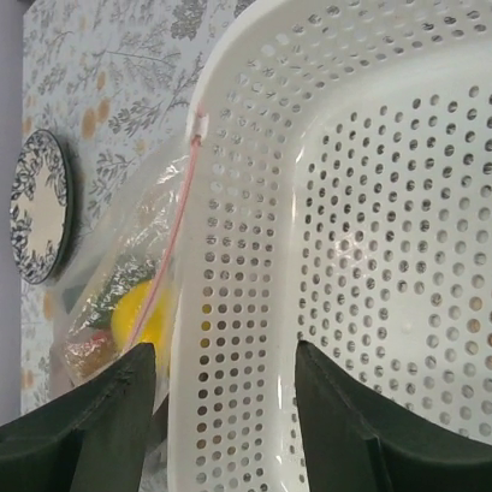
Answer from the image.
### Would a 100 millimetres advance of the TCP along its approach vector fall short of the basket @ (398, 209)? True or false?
True

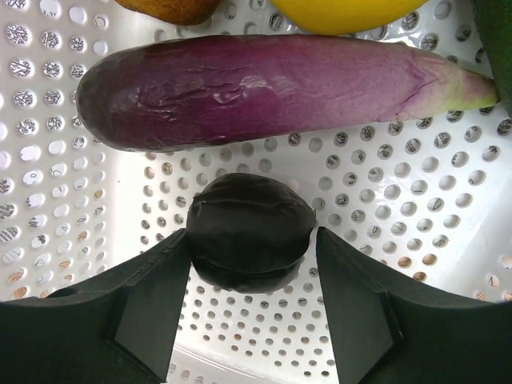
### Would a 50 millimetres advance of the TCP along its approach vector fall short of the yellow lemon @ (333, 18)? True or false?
False

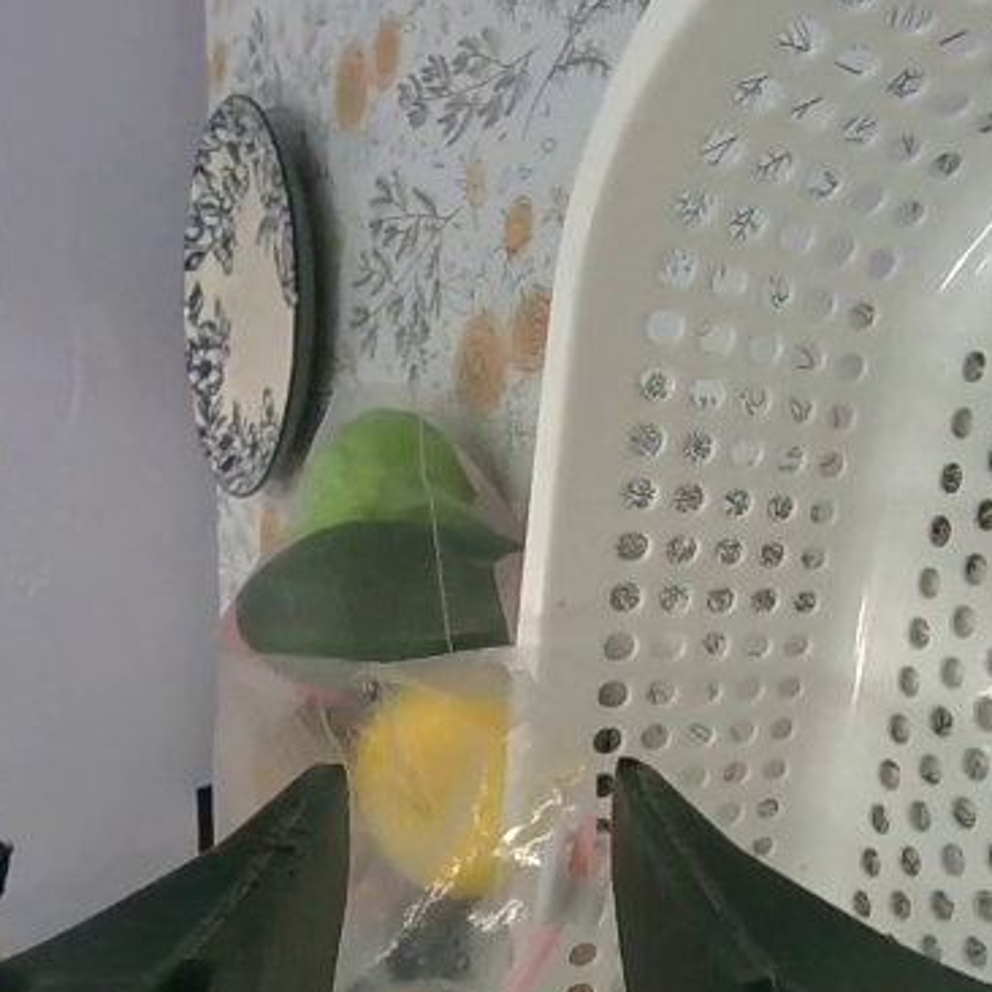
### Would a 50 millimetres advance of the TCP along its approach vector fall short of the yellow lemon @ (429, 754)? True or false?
True

